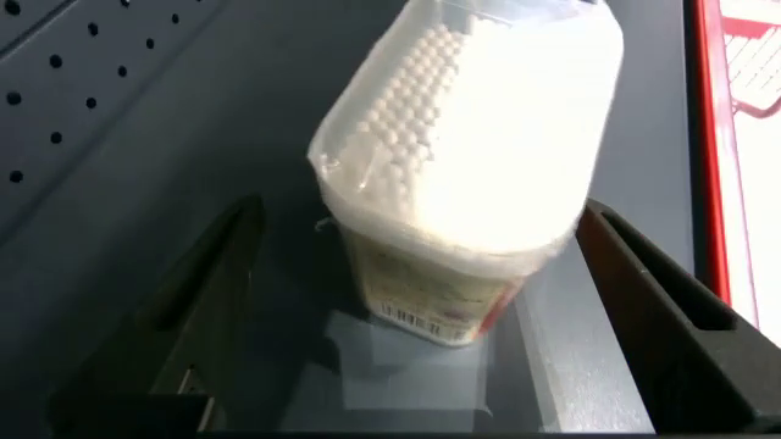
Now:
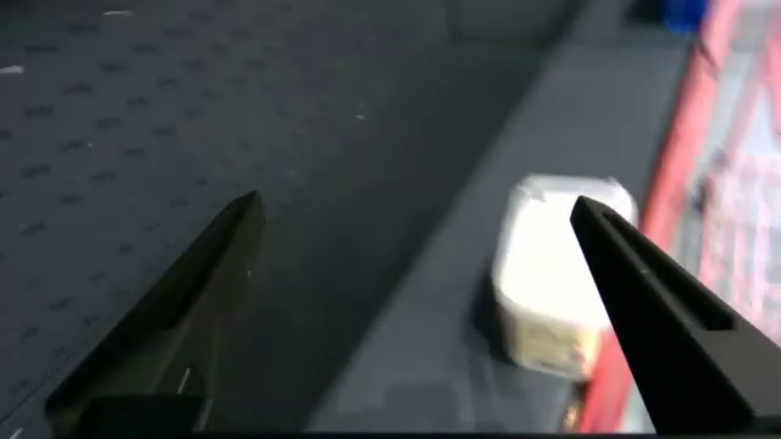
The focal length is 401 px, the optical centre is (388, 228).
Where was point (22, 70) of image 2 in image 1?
out of view
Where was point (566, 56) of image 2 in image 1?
out of view
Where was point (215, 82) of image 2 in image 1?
out of view
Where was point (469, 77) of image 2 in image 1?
out of view
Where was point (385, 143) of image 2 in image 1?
[233, 36]
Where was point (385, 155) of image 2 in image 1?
[236, 59]
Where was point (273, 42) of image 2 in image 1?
out of view
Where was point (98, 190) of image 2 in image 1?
out of view
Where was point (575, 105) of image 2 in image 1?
out of view
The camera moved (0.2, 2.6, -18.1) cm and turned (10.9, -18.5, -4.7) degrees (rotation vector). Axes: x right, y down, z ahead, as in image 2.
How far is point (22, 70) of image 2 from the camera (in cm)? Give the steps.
Match in image 1: out of view, so can't triangulate
Depth by eye ≈ 22.3 cm
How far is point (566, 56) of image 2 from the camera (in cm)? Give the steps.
Match in image 1: out of view, so can't triangulate
Depth by eye ≈ 47.5 cm
